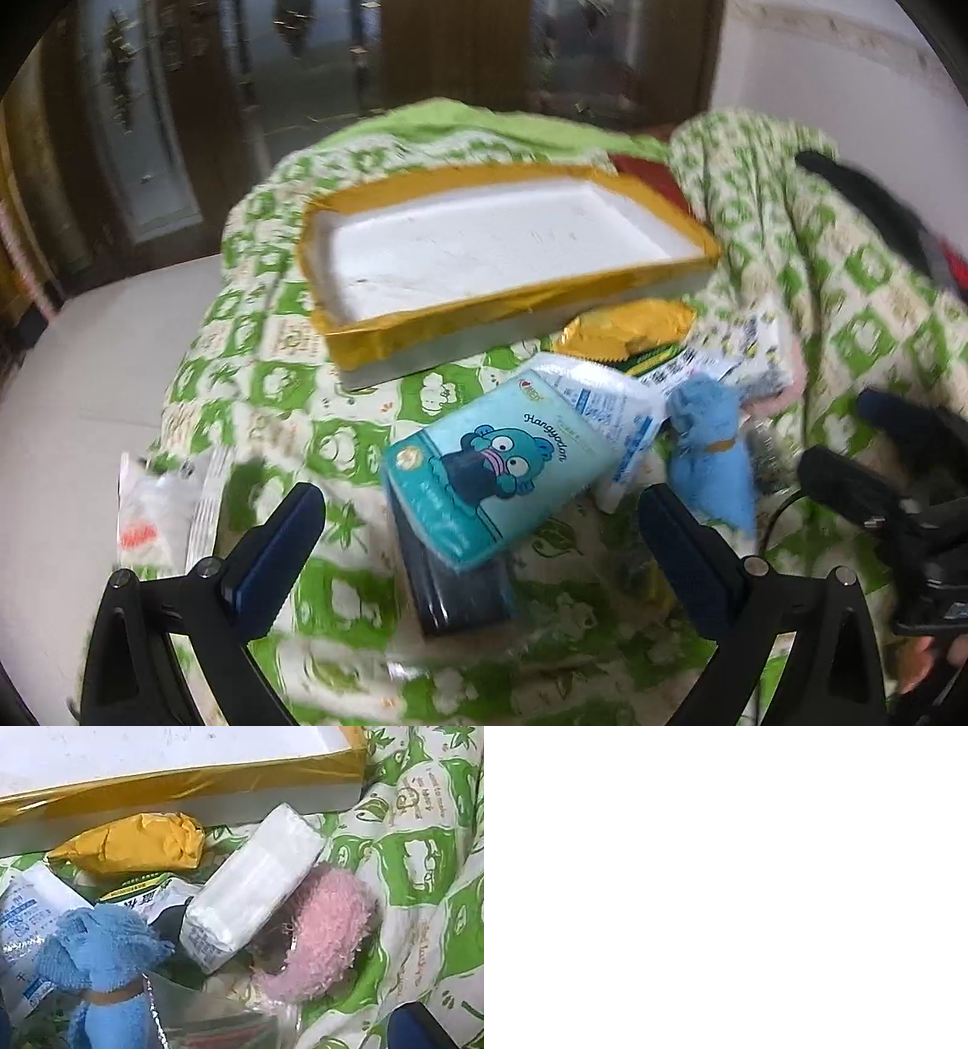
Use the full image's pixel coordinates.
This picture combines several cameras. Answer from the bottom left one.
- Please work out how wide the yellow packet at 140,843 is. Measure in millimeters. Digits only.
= 27
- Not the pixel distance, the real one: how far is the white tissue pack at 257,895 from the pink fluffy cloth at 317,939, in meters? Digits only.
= 0.028
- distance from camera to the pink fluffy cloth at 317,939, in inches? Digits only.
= 6.0
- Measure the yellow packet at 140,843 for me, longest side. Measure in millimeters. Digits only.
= 72
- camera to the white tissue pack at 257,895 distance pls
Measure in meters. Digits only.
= 0.146
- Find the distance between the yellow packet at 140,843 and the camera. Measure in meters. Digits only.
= 0.204
